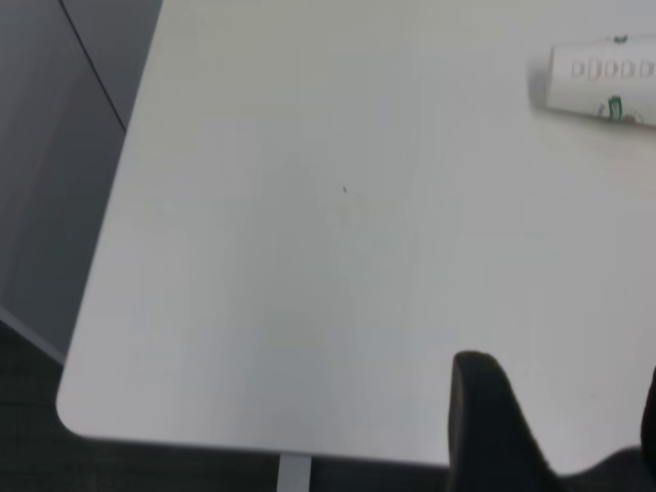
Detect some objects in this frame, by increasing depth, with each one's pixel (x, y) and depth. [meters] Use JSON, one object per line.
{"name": "white paper cup", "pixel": [612, 79], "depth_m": 0.561}
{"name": "gray cabinet", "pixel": [62, 136], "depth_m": 1.011}

